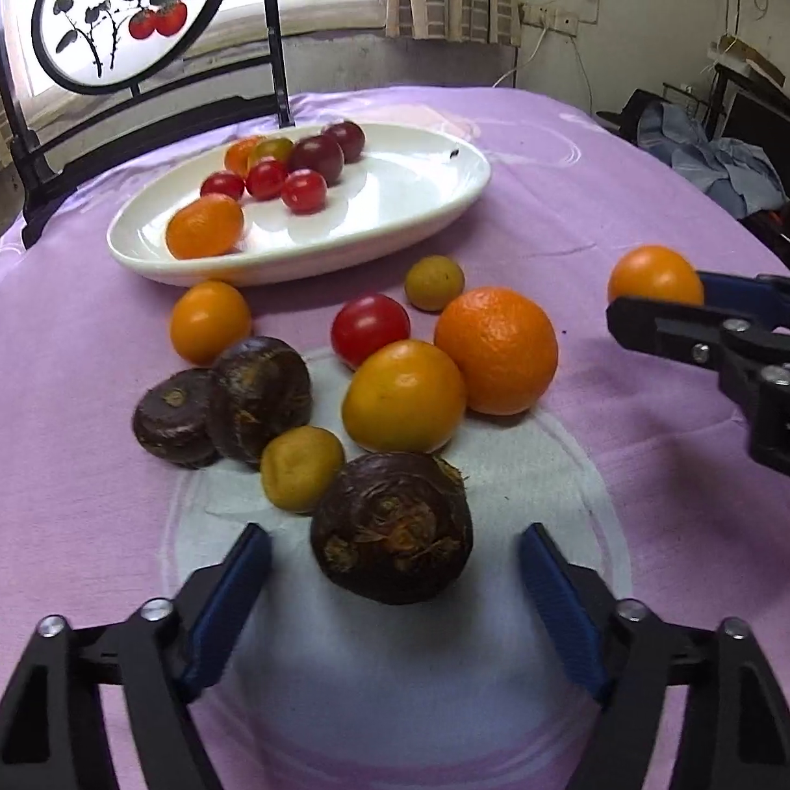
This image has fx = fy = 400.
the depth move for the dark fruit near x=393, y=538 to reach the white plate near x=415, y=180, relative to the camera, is farther
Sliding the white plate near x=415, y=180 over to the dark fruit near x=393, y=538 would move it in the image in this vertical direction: down.
